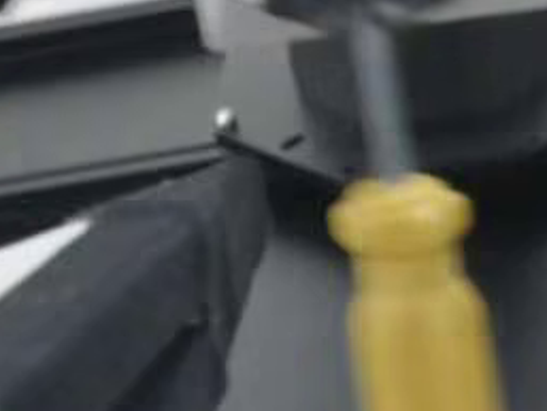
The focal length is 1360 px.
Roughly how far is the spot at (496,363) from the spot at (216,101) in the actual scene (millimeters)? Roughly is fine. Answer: They're about 267 millimeters apart.
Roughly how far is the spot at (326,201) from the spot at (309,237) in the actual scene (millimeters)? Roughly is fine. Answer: They're about 24 millimeters apart.
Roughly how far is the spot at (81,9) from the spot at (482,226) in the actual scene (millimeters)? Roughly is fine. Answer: They're about 342 millimeters apart.
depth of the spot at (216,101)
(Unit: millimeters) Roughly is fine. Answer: Estimated at 682 millimeters.
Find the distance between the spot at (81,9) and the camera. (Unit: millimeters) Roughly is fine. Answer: The spot at (81,9) sits about 790 millimeters away.
